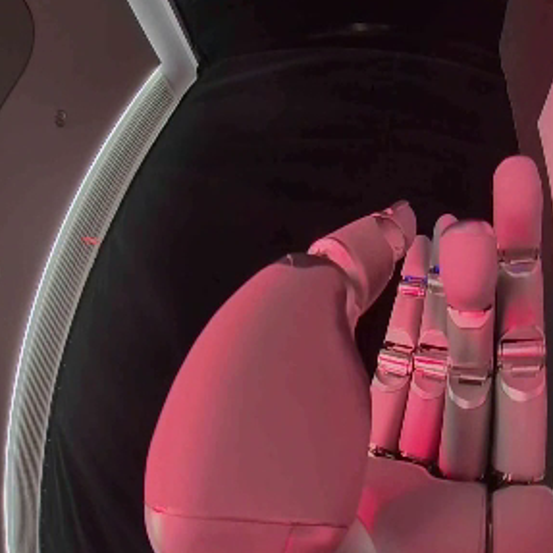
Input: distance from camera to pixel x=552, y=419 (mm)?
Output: Around 134 mm.
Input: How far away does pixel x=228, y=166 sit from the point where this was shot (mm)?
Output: Around 989 mm.
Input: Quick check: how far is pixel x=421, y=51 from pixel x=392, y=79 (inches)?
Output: Around 8.5 in.
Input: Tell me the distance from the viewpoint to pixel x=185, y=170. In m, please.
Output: Around 1.115 m.
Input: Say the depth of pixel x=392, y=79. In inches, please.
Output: Around 32.4 in.
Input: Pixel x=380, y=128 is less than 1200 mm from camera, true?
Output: Yes.
